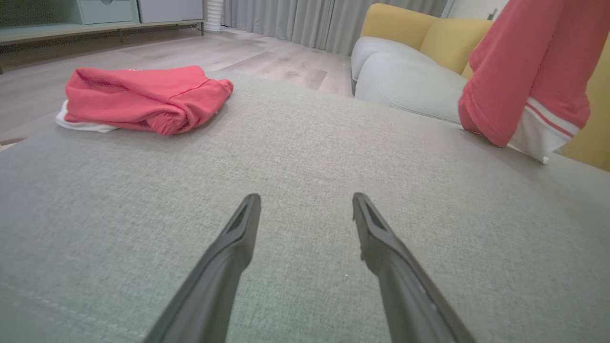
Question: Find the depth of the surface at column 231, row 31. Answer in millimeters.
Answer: About 3055 mm from the camera.

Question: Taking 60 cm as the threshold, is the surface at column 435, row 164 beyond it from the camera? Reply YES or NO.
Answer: NO

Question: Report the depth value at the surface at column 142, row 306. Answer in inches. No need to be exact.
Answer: Looks like 5 in.

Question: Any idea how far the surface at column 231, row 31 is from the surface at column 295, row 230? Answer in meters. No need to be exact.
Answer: Looks like 3.67 m.

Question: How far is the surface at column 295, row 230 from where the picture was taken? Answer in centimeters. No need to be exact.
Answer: I'd estimate 18 cm.

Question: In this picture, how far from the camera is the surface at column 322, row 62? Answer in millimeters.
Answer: About 2545 mm from the camera.

